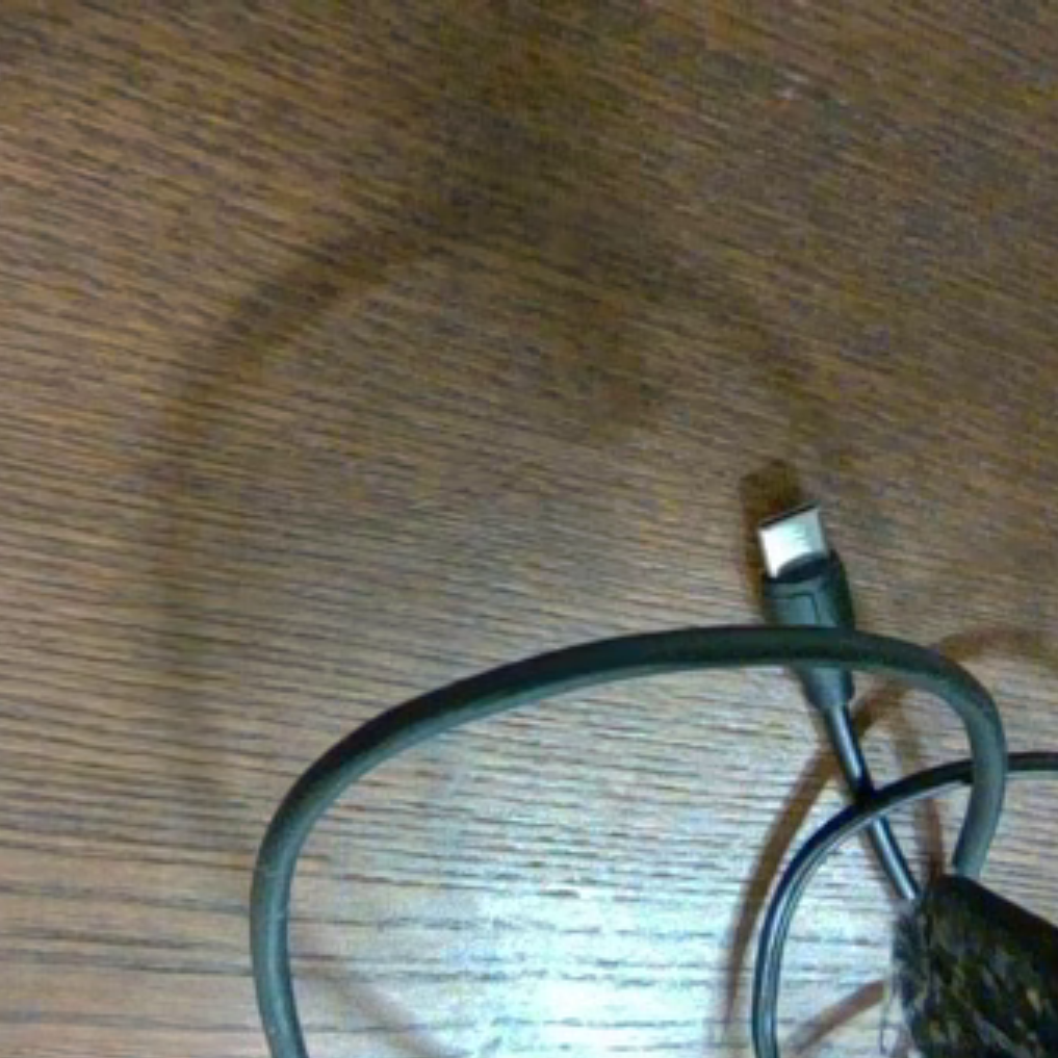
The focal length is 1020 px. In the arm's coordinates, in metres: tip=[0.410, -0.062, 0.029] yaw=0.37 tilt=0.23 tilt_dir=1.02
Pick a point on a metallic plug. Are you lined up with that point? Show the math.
Metallic plug: pixel (794, 541)
Going straight down, the gripper lands at: (384, 743)
Gap right in the picture ≈ 0.054 m
Gap up in the picture ≈ 0.024 m
Picture right, in the arm's axes = (cos(yaw), sin(yaw)) = (cos(0.37), sin(0.37)) = (0.932, 0.362)
Picture up, in the arm's axes = (-sin(yaw), cos(yaw)) = (-0.362, 0.932)
Move = gap right · picture right + gap up · picture up = 0.054 · (0.932, 0.362) + 0.024 · (-0.362, 0.932) = (0.042, 0.042) m
New position = tip + move = (0.410, -0.062) + (0.042, 0.042) = (0.452, -0.020) m
Distance to move = √(0.042² + 0.042²) = 0.059 m
Lined up (within 0.02 m)? 0.059 ≥ 0.02, so no
